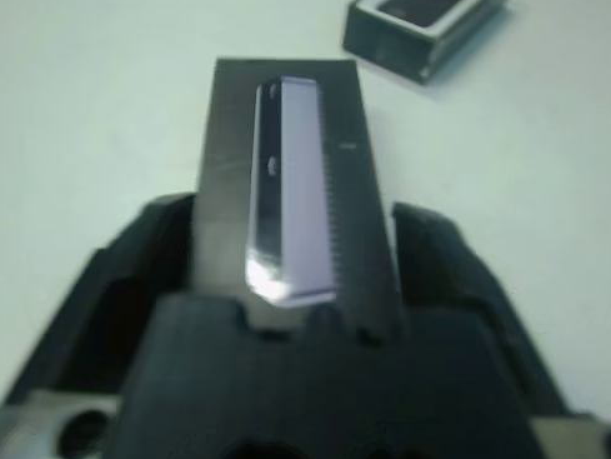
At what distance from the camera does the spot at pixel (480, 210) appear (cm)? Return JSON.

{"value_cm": 14.0}

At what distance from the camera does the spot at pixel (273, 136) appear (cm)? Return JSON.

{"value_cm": 11.4}

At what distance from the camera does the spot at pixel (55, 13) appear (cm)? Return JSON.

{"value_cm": 20.0}

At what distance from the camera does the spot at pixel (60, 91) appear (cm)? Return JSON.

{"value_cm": 16.5}

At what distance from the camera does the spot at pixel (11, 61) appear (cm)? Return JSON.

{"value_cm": 17.5}

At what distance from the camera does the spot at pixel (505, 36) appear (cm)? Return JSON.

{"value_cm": 21.2}

